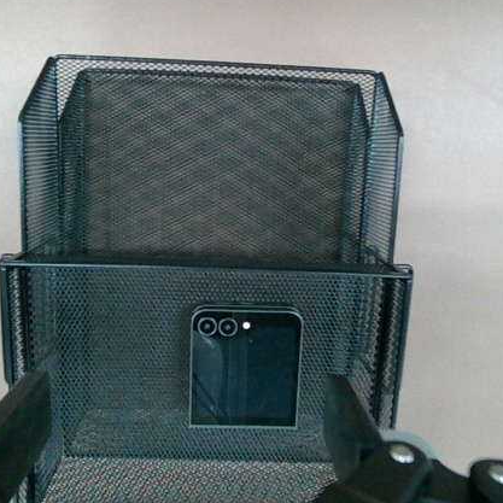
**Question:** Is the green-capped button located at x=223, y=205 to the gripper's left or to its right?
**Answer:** not visible

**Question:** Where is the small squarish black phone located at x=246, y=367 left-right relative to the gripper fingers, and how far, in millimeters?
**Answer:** 28 right

